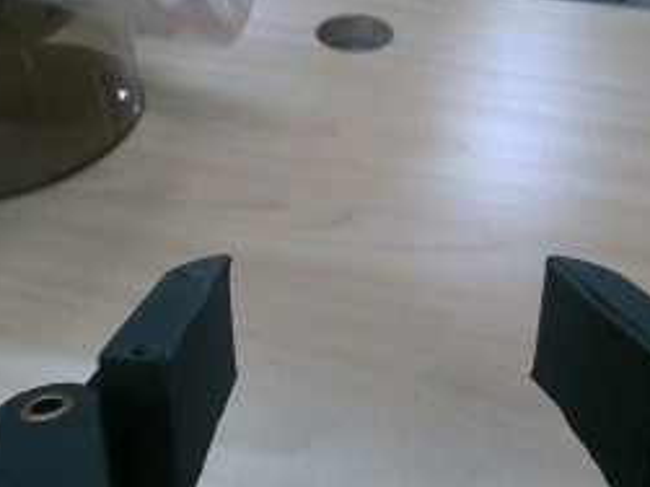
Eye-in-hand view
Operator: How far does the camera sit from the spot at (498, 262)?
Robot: ~23.4 cm
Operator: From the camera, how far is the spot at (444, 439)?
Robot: ~18.3 cm
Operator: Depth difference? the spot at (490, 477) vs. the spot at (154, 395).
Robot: ~10.4 cm
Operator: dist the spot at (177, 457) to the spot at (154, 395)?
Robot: ~0.9 cm
